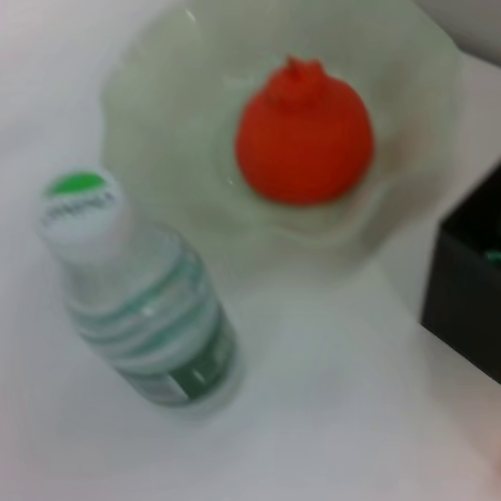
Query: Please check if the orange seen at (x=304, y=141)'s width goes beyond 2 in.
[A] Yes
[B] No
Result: A
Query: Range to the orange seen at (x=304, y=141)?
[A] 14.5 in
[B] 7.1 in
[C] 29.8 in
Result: A
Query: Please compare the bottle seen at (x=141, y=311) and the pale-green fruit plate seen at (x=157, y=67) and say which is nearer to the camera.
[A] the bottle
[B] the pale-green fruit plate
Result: A
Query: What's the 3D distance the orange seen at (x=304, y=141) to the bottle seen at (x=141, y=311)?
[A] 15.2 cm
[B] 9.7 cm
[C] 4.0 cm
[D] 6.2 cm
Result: A
